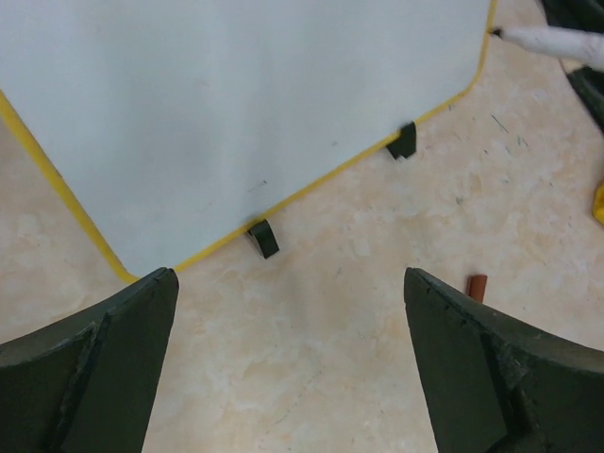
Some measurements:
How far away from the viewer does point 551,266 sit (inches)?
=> Roughly 15.2 in.
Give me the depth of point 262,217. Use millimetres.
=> Roughly 294 mm.
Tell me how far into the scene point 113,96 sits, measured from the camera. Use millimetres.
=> Roughly 188 mm.
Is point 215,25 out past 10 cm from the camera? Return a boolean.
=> True
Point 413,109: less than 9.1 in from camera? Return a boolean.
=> False
